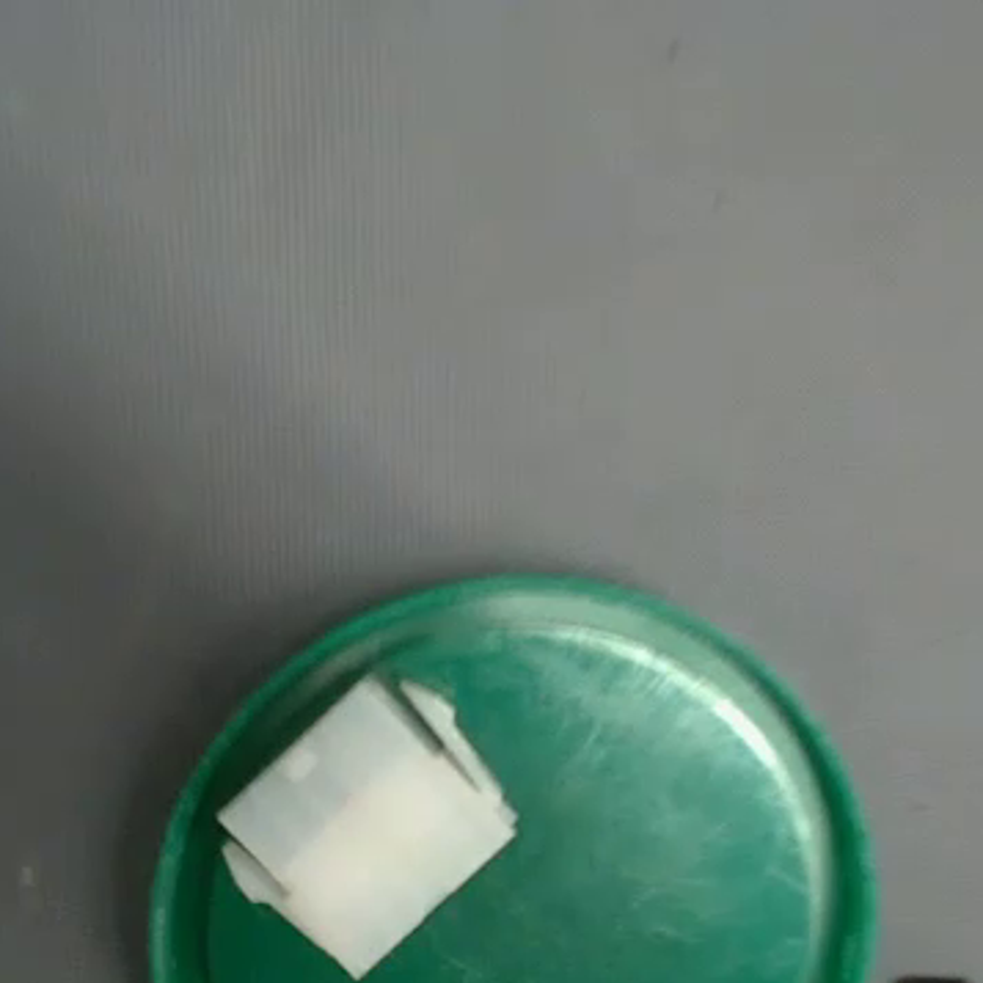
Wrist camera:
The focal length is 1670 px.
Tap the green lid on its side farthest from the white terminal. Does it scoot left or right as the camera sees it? Left
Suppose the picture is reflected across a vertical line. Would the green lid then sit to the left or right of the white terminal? Left
